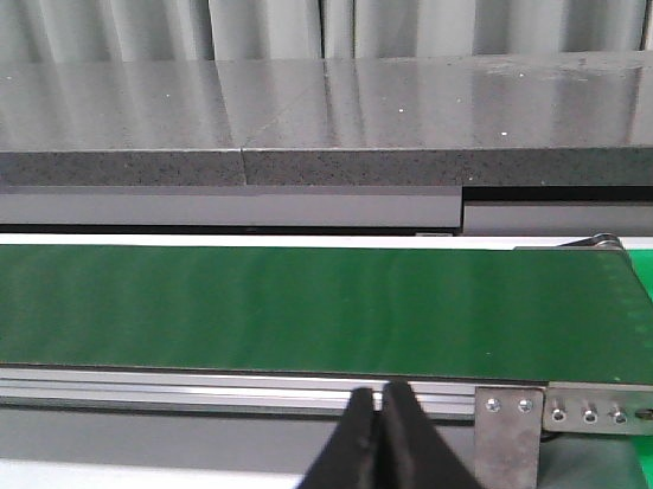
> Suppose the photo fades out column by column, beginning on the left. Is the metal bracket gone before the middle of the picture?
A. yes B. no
B. no
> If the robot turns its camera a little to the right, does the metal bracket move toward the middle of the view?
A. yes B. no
A. yes
